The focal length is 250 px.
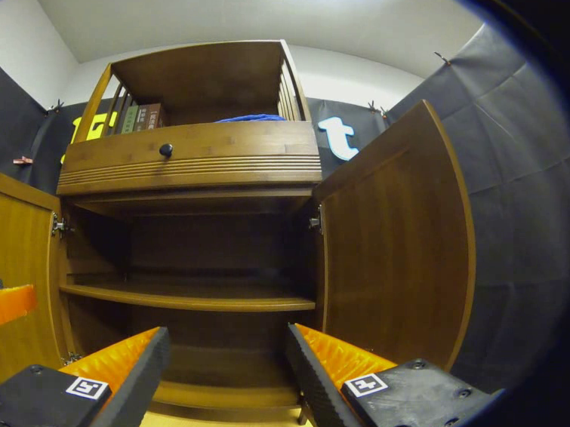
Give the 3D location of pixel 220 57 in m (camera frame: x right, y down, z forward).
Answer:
(-0.168, -0.578, 0.617)

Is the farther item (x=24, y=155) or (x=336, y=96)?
(x=336, y=96)

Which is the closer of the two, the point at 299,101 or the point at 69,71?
the point at 299,101

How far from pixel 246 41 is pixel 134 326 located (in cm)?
113.6

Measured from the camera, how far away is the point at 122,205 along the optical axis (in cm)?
44.4

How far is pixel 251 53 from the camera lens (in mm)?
620

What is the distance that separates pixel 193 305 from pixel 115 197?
28.4cm

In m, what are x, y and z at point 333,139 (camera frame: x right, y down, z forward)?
(0.255, -0.408, 1.146)

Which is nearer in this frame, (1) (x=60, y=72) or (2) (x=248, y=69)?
(2) (x=248, y=69)

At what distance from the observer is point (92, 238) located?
0.47 m

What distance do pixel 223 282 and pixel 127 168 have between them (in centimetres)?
46.1

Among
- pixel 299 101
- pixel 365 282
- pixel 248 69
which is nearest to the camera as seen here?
pixel 365 282

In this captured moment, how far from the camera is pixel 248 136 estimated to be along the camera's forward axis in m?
0.44

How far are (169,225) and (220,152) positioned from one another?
0.42 meters

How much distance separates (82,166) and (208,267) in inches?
19.38

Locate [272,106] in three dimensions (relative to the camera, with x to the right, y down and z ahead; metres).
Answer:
(-0.030, -0.498, 0.915)

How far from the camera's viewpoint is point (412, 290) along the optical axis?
18.9 centimetres

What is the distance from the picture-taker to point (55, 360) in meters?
0.23

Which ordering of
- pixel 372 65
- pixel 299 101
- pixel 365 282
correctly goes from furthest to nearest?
pixel 372 65, pixel 299 101, pixel 365 282

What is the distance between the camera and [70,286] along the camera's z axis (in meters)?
0.34

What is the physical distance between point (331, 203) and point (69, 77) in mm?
2480

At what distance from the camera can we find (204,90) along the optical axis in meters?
0.77

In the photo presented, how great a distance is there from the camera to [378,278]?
24.6 cm
